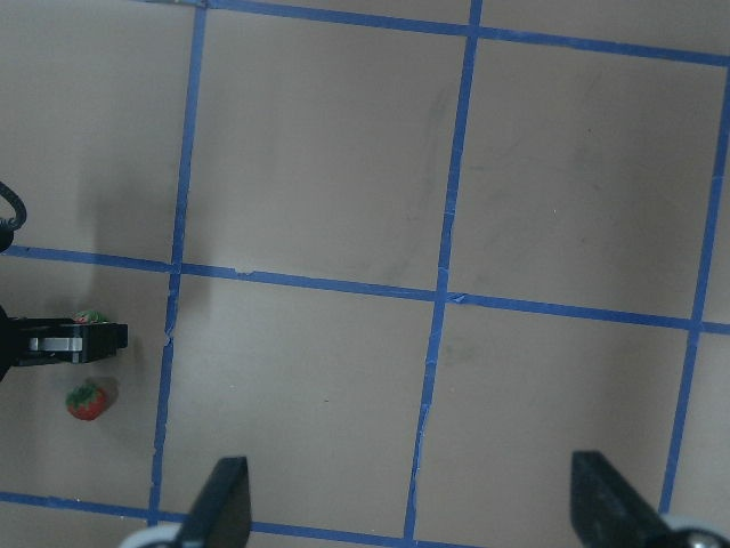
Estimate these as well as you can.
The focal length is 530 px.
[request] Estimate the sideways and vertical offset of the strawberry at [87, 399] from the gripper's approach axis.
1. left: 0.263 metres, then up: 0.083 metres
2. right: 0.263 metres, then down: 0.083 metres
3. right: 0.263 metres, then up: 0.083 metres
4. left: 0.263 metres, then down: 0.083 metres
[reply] 4. left: 0.263 metres, then down: 0.083 metres
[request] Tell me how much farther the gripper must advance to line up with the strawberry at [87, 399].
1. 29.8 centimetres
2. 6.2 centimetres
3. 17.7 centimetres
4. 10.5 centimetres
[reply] 1. 29.8 centimetres
